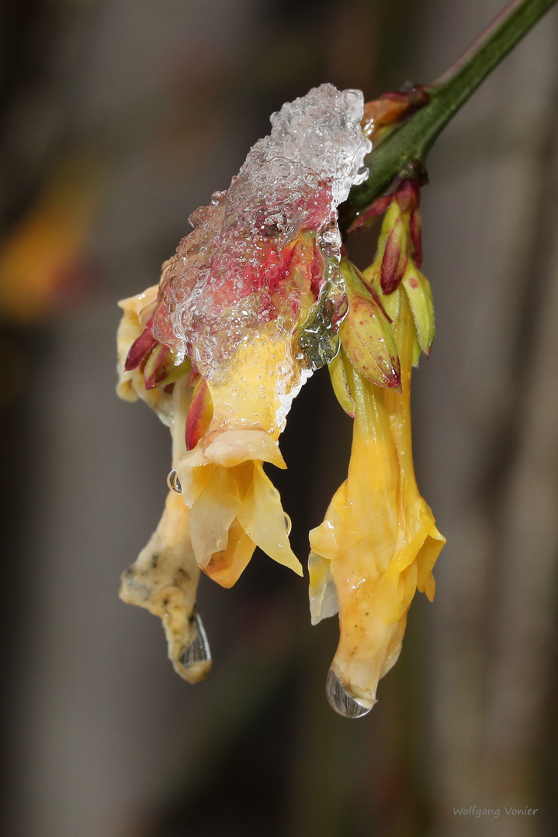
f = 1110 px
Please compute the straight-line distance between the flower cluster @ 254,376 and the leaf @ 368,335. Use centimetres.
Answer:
0.6 cm
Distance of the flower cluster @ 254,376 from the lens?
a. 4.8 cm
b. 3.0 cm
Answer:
a. 4.8 cm
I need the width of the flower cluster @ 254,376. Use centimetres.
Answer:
1.3 cm
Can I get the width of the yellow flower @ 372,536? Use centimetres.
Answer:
0.6 cm
